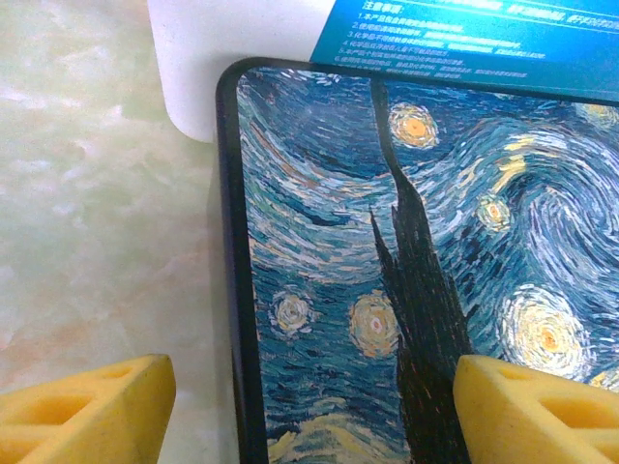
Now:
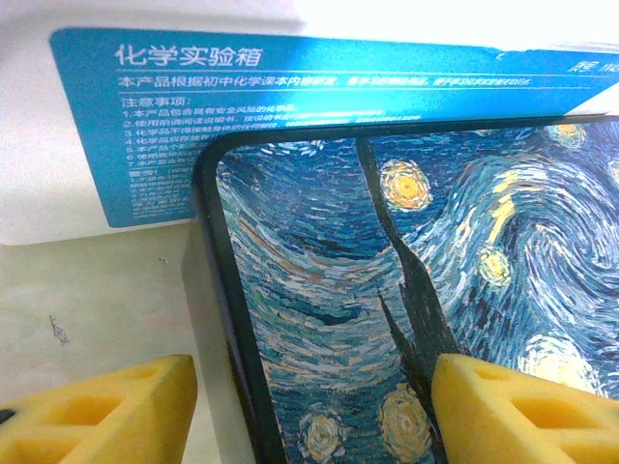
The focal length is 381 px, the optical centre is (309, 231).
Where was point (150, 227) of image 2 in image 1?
hidden
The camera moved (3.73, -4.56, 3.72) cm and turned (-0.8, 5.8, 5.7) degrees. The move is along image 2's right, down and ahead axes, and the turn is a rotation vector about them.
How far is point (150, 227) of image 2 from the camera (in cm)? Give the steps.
Match in image 1: hidden, so can't triangulate
Depth ≈ 16.3 cm
